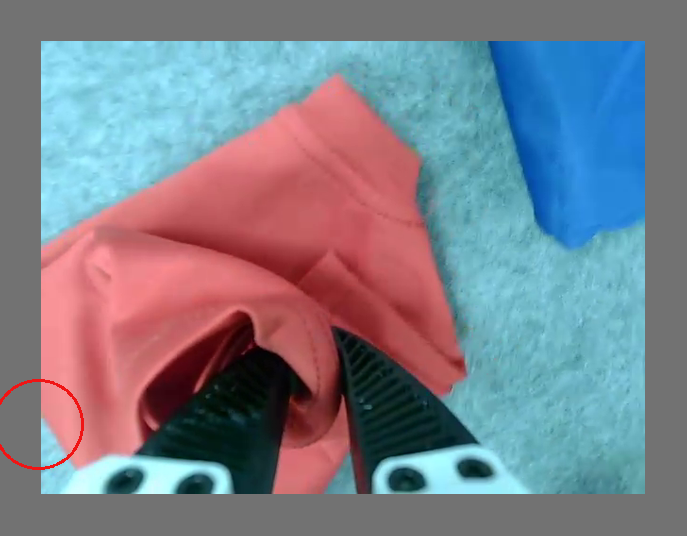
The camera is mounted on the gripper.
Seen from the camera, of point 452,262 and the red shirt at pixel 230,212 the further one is point 452,262.
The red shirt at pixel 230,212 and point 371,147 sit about 6 cm from each other.
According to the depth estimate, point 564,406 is 21 cm from the camera.
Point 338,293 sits 17 cm from the camera.
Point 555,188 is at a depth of 17 cm.
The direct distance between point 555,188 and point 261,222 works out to 11 cm.
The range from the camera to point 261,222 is 17 cm.
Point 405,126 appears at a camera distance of 18 cm.
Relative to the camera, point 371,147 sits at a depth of 17 cm.
